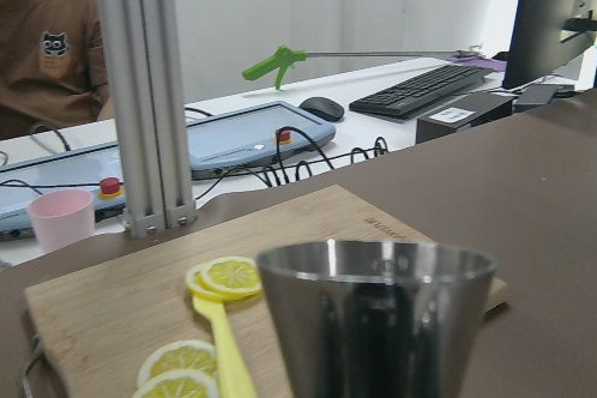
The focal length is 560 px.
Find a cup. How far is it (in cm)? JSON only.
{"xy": [378, 318], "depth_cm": 12.7}
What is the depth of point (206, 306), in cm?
42.7
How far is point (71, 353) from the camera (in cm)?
39.5
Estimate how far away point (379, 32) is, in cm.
249.9
